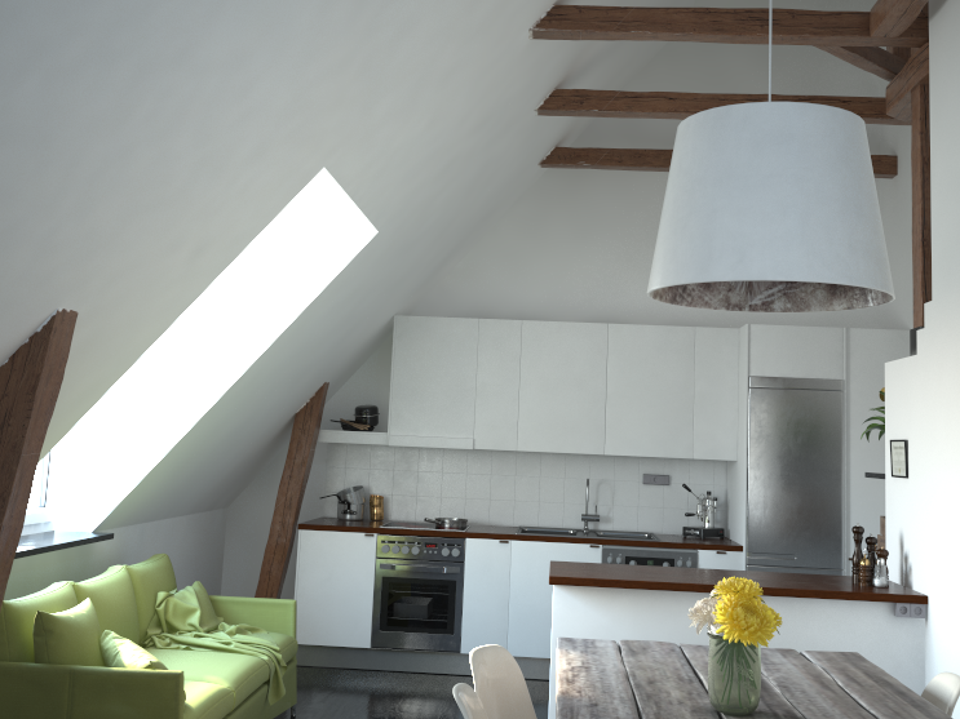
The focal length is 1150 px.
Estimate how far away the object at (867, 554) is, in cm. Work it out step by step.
Edges: (861, 526), (860, 586)
Physical span ≈ 28.6 cm
Span in pixels = √((861 - 860)² + (586 - 526)²) = 60 px
Depth = focal length · physical span / span in pixels = 1150 · 28.6 / 60 = 548.2 cm
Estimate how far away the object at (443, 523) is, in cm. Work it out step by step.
Edges: (423, 520), (468, 522)
Physical span ≈ 30.8 cm
Span in pixels = √((468 - 423)² + (522 - 520)²) = 45 px
Depth = focal length · physical span / span in pixels = 1150 · 30.8 / 45 = 787.1 cm
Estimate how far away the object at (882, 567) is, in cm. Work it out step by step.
Edges: (881, 546), (881, 587)
Physical span ≈ 19.2 cm
Span in pixels = 587 - 546 = 41 px
Depth = focal length · physical span / span in pixels = 1150 · 19.2 / 41 = 538.5 cm
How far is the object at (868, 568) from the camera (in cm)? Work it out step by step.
Edges: (870, 544), (864, 587)
Physical span ≈ 20.0 cm
Span in pixels = √((870 - 864)² + (587 - 544)²) = 43 px
Depth = focal length · physical span / span in pixels = 1150 · 20.0 / 43 = 534.9 cm
